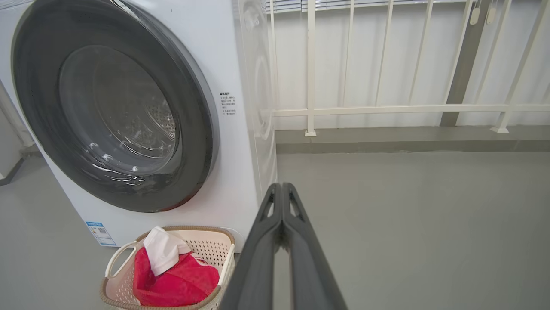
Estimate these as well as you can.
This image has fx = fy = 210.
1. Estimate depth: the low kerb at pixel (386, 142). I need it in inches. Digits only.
49.3
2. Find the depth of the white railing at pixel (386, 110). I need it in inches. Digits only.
50.2
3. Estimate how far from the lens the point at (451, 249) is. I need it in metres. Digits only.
0.598
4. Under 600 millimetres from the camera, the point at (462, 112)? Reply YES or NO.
NO
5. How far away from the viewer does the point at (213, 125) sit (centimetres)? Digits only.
43.7
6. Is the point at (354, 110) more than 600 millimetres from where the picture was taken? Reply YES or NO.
YES
